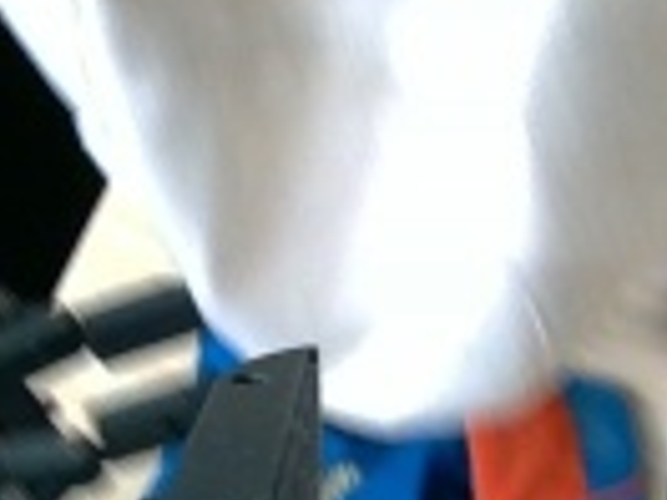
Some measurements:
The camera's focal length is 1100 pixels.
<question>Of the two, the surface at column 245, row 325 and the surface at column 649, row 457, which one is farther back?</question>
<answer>surface at column 649, row 457</answer>
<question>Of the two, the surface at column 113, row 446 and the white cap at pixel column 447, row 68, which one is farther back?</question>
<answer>surface at column 113, row 446</answer>
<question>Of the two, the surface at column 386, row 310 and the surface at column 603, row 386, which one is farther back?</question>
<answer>surface at column 603, row 386</answer>
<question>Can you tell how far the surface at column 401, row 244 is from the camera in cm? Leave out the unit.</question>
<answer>20.4</answer>
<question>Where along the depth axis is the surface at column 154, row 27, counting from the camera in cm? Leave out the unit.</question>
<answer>18.5</answer>
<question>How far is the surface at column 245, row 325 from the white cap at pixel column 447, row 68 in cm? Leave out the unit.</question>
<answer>6.2</answer>
